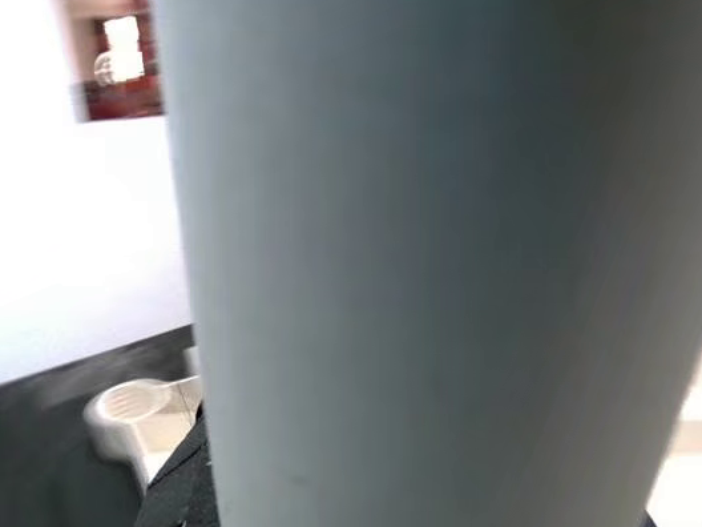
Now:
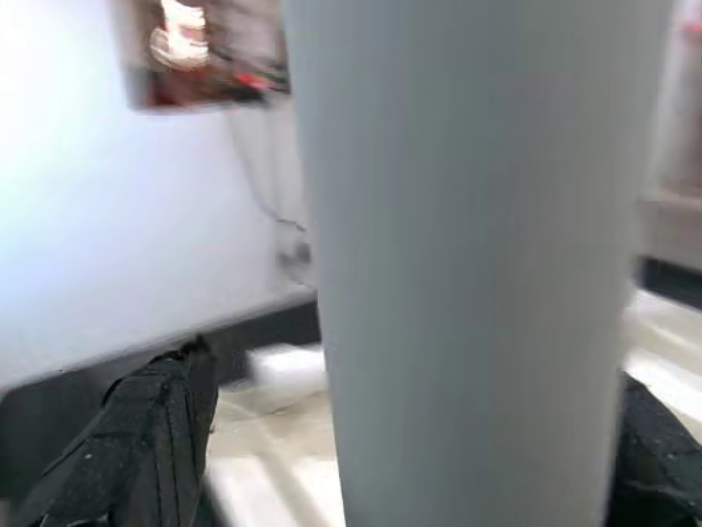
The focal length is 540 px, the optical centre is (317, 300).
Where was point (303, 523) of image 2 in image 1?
hidden
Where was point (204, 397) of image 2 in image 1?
on the gripper
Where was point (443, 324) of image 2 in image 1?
out of view
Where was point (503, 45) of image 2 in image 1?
out of view
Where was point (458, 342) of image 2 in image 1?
out of view
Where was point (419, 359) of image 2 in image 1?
out of view
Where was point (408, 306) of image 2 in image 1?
out of view
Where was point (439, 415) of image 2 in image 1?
out of view
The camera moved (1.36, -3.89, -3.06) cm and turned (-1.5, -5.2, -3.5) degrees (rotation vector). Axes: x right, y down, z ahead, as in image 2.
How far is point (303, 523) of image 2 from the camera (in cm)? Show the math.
In image 1: hidden, so can't triangulate
Depth ≈ 36.9 cm
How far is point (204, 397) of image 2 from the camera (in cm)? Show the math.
In image 1: it moves with the camera, so can't triangulate
Depth ≈ 9.6 cm
